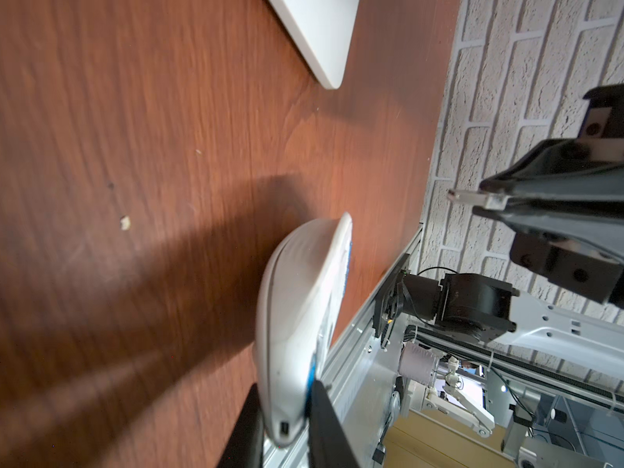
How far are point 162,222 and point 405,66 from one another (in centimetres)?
29.2

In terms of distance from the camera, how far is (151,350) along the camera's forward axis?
0.081m

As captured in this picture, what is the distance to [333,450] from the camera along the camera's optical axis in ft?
0.206

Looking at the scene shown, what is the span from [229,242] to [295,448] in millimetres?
194

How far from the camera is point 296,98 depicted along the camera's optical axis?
127 millimetres

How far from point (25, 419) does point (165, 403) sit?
41mm

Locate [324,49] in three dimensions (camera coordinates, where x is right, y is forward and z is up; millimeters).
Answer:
(5, 122, 79)

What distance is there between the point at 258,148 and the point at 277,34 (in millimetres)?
43

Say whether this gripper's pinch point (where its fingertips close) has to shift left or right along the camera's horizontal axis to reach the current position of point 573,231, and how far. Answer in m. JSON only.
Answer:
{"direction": "right", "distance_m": 0.118}

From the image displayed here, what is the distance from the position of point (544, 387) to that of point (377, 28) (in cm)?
78.2

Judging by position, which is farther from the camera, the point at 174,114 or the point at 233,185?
the point at 233,185

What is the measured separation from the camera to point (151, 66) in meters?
0.067

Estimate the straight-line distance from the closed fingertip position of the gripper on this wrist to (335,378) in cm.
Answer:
20.1

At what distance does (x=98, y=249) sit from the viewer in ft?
0.206

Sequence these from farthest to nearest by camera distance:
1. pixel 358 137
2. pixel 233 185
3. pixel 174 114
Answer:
1. pixel 358 137
2. pixel 233 185
3. pixel 174 114

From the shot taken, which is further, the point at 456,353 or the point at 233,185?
the point at 456,353

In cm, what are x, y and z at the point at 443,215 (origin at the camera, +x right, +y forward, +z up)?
(32.0, 67.7, 4.1)

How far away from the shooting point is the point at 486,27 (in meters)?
0.551

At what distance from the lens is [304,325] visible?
89 mm

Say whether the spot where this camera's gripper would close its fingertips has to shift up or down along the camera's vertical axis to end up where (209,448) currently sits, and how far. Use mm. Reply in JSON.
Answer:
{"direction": "down", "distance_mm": 41}

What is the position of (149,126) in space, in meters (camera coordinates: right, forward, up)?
(-0.045, 0.069, 0.028)

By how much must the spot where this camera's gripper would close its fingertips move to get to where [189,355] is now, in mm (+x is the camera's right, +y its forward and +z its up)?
(-38, 2, 9)

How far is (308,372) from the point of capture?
0.281 ft

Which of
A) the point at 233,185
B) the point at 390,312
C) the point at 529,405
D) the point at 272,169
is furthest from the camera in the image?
the point at 529,405

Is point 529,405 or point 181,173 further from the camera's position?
point 529,405

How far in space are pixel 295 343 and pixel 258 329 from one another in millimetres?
14

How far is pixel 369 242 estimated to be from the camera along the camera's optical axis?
292 millimetres
